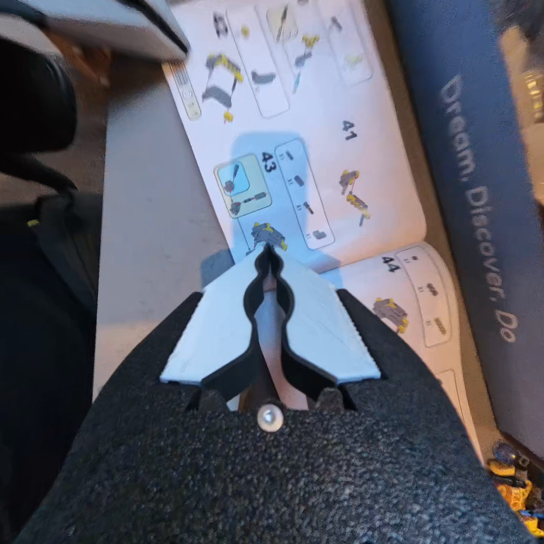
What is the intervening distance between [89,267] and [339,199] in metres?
0.263

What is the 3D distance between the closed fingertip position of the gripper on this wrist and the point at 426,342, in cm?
12.4

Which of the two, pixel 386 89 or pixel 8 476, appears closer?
pixel 386 89

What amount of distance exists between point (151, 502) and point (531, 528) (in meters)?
0.288

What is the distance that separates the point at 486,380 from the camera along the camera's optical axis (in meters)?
0.164

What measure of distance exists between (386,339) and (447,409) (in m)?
0.023

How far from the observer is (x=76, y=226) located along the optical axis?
0.248 metres

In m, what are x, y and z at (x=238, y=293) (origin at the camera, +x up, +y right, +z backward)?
(-0.009, -0.014, -0.095)

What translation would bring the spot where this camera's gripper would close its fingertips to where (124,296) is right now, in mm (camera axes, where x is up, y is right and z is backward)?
(-30, -99, -2)

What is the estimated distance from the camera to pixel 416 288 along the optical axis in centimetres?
14.7

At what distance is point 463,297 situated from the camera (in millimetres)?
159

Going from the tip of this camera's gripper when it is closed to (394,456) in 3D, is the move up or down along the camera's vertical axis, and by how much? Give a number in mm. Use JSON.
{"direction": "down", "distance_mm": 51}

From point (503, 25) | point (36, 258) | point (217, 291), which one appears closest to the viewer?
point (217, 291)

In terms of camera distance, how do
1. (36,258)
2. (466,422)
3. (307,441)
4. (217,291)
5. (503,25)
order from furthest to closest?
(36,258), (466,422), (503,25), (217,291), (307,441)

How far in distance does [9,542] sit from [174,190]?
12.39 inches

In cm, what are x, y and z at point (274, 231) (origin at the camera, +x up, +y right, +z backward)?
(2.7, 0.2, -15.1)

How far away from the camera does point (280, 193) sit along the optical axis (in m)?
0.149

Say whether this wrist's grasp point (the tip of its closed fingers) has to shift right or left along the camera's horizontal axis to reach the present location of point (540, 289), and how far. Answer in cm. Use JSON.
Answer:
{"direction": "right", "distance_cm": 12.8}

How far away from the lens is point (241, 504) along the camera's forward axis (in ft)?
0.131

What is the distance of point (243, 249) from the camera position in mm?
153

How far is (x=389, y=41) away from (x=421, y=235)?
4.96 inches

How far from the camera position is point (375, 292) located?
14.7cm

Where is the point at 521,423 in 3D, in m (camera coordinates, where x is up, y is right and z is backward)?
(-0.097, 0.159, -0.146)

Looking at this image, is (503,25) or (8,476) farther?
(8,476)

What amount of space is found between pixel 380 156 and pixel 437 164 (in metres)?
0.038

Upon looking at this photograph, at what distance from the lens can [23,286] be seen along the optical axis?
21.8cm
